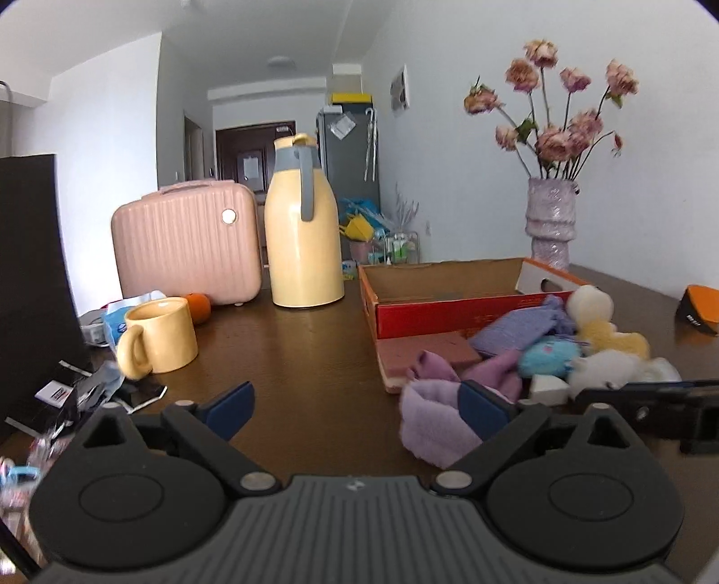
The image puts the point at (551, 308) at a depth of 0.3 metres.
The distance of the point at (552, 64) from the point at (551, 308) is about 0.5 metres.
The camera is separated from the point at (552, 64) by 0.5 metres.
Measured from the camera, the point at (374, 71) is 2.7 metres away.
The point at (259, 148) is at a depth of 4.3 metres.
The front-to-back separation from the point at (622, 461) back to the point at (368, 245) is 2.5 metres.
